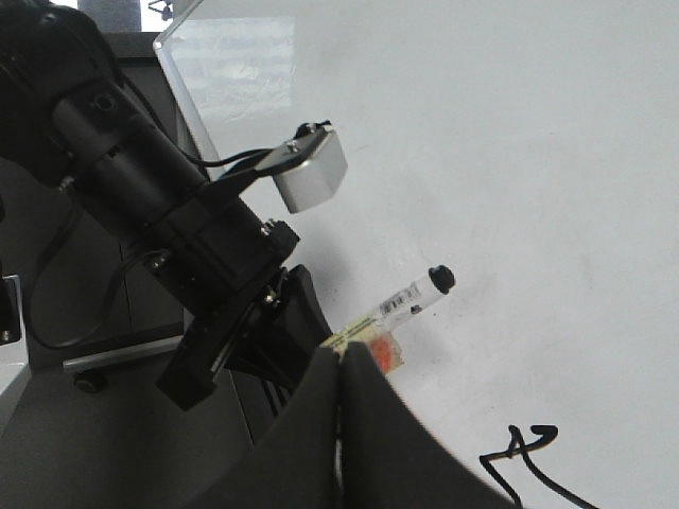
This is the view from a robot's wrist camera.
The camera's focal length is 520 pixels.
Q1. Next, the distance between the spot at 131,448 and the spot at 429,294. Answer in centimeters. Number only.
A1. 114

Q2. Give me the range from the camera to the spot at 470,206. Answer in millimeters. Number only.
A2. 367

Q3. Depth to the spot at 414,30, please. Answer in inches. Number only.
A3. 19

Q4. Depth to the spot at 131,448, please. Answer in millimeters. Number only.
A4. 1196

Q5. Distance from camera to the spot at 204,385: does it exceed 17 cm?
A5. yes

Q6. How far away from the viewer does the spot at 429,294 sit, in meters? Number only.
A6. 0.29

